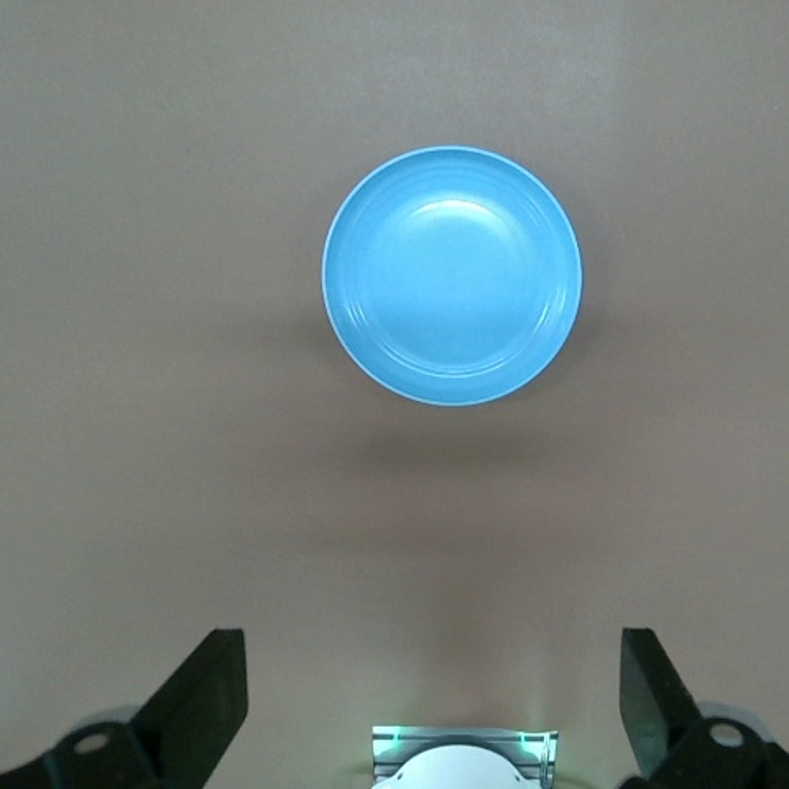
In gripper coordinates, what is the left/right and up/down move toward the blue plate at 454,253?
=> 6 millimeters to the left, then 148 millimeters up
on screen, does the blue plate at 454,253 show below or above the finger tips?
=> above
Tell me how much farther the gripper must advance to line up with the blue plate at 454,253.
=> approximately 346 millimeters
